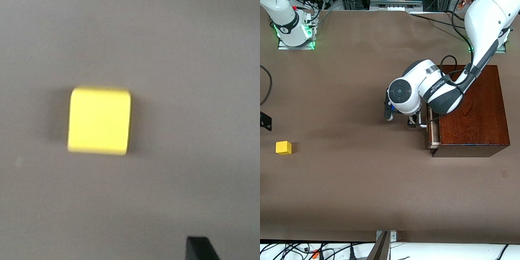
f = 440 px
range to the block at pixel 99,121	36.6cm.
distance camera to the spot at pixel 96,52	39.7cm.
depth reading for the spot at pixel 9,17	38.8cm.
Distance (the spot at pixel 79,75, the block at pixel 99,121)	5.9cm.
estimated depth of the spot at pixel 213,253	14.0cm.
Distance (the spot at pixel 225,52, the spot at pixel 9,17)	20.1cm.
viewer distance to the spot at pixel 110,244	42.8cm.
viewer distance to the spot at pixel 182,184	42.1cm.
